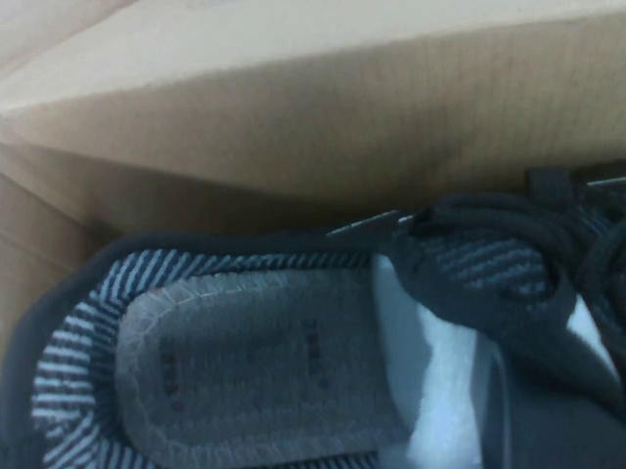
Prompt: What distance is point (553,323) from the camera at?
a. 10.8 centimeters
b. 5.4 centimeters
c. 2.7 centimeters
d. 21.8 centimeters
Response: a

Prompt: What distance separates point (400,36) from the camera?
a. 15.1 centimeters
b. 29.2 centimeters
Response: a

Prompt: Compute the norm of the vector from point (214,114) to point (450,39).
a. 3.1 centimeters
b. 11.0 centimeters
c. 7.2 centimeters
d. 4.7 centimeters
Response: c

